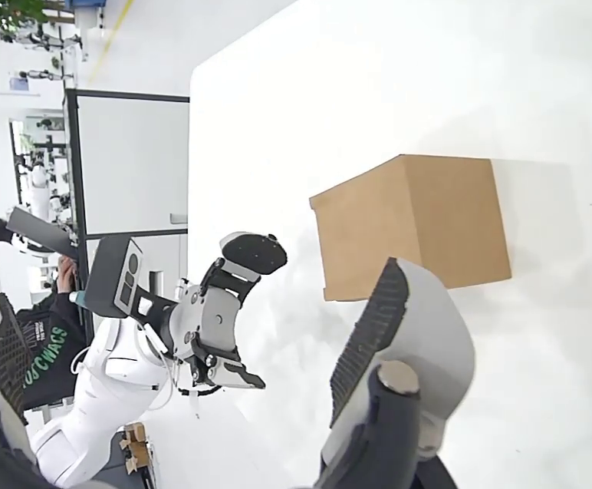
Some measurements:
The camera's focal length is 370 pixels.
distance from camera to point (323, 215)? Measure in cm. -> Approx. 28.5 cm.
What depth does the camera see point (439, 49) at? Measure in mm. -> Approx. 303 mm.
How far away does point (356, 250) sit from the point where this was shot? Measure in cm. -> Approx. 26.2 cm.
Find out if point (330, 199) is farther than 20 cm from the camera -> Yep.
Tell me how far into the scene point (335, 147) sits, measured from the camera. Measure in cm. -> Approx. 40.3 cm.
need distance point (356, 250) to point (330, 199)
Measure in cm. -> Approx. 4.3 cm.
